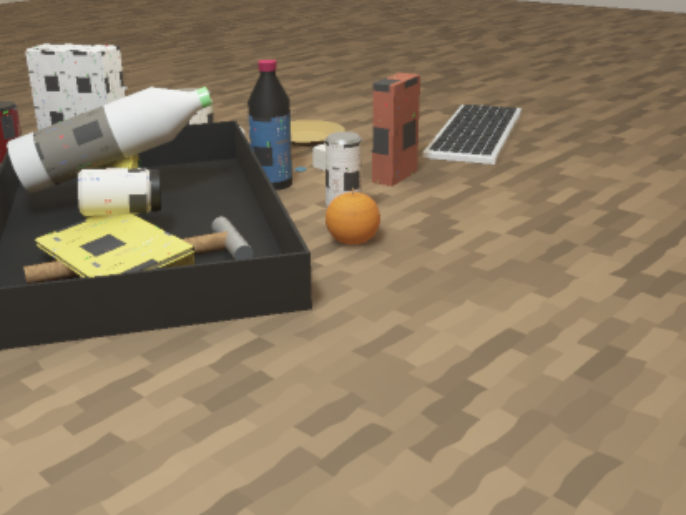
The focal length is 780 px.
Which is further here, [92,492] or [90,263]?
[90,263]

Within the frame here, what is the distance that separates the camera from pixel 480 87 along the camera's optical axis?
6.420ft

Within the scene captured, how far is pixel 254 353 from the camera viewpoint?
33.59 inches

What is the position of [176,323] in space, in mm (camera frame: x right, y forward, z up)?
(-192, 900, -76)

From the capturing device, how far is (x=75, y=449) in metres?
0.705

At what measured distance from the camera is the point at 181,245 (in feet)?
3.276

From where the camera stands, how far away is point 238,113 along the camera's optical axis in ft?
5.776

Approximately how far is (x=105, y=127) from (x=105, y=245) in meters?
0.229

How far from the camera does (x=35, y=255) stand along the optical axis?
1.073 meters

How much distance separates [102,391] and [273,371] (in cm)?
17.5

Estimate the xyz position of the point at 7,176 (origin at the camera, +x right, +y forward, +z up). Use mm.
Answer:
(-542, 1229, 130)

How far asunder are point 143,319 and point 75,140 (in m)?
0.394

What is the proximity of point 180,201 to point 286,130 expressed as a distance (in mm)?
209

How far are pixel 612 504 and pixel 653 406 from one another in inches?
6.03

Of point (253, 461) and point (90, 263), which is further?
point (90, 263)

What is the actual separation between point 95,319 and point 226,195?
454mm

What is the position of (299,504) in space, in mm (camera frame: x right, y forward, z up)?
(-36, 648, -201)

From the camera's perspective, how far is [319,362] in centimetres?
83.6

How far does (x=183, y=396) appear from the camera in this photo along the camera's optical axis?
781 millimetres

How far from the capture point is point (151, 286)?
87.2 centimetres
